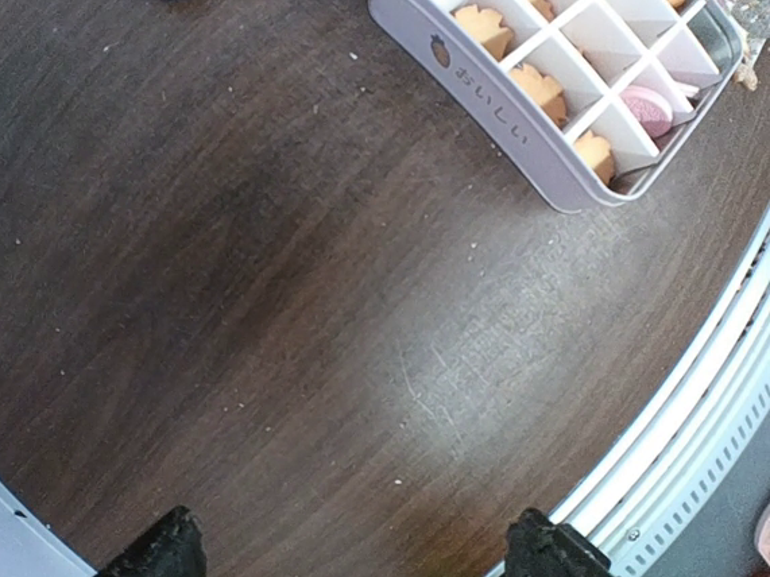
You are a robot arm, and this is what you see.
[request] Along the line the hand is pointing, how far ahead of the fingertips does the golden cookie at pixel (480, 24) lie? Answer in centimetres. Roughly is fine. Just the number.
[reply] 18
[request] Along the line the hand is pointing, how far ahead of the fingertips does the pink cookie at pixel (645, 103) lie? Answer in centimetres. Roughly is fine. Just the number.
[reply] 16
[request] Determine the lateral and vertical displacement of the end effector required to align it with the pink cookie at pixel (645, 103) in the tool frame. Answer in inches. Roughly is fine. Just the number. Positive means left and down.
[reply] (-6, -4)
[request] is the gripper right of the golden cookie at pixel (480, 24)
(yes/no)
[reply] No.
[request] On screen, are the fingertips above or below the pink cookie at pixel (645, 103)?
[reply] Below.
